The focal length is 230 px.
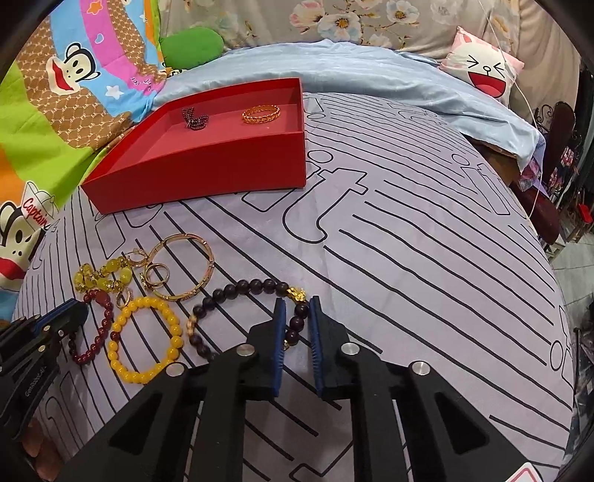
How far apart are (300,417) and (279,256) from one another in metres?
0.100

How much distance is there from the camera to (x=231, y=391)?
0.187 feet

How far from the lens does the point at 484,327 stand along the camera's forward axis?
0.345 ft

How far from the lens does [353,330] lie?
0.388 feet

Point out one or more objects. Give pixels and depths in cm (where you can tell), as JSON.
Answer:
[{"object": "striped sheet", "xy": [408, 241], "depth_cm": 14.9}, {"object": "dark purple bracelet", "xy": [241, 289]}]

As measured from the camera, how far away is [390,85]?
0.391m

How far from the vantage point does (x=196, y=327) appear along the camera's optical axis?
124 mm

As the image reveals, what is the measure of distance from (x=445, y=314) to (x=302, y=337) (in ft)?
0.291

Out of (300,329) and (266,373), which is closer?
(266,373)

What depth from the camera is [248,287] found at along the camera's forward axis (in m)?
0.136

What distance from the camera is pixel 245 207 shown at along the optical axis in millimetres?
179

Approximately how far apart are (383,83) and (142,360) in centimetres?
60.3

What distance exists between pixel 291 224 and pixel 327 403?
0.120m

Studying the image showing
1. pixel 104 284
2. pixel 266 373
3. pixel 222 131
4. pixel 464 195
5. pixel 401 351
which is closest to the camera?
pixel 266 373

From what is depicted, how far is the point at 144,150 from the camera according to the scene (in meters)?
0.265

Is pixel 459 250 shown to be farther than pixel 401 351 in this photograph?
Yes

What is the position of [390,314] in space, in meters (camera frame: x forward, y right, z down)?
(0.121, 0.053, 0.038)

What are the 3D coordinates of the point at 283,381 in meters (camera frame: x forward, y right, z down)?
(0.104, -0.008, 0.068)
